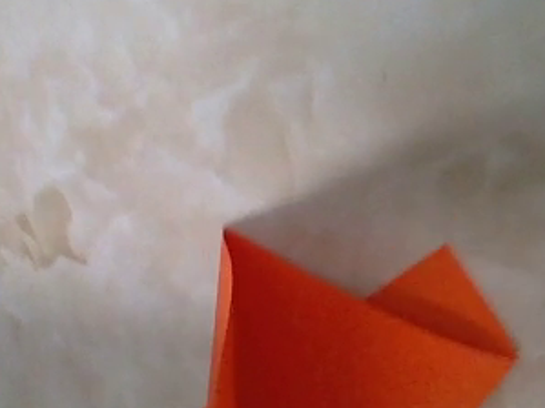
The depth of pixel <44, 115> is 22.4 centimeters.
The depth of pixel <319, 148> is 15.1 centimeters.
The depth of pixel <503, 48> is 12.1 centimeters.
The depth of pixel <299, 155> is 15.4 centimeters.
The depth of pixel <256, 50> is 15.7 centimeters.
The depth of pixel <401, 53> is 13.4 centimeters.
